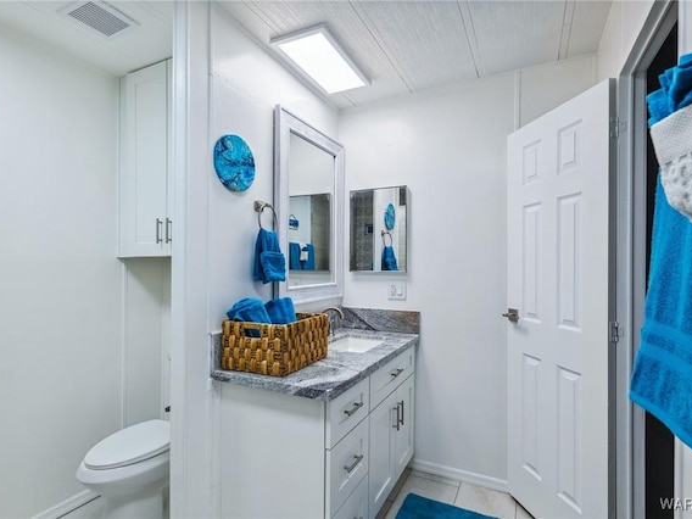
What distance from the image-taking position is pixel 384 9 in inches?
62.6

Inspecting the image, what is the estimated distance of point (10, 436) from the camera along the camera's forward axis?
1.71 m

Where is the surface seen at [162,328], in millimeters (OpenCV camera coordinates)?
(-1189, 447, 2335)

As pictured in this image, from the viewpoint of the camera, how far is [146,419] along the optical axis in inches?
89.7

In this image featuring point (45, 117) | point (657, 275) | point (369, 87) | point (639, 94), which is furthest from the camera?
point (369, 87)

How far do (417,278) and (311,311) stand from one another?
0.71m

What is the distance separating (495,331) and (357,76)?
1668mm

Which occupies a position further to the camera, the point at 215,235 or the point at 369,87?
the point at 369,87

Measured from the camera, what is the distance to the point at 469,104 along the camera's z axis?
2.23 m

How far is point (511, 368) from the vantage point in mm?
2009

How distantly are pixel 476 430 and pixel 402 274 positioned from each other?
1030mm

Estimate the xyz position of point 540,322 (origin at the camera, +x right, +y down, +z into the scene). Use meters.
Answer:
(0.96, 0.31, 1.82)

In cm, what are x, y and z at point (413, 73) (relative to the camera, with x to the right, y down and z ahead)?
(39, -109, 214)

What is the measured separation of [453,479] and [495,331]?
94 cm

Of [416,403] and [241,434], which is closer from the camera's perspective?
[241,434]

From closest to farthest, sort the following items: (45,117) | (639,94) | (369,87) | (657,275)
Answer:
(657,275), (639,94), (45,117), (369,87)

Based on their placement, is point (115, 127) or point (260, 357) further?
point (115, 127)

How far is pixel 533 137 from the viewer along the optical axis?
6.14 ft

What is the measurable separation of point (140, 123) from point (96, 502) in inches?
84.4

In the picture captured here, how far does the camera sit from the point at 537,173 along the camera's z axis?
184 cm

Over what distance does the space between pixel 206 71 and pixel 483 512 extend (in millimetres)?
2518

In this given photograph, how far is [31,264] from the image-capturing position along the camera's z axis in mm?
1784

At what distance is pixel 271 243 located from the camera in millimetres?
1757
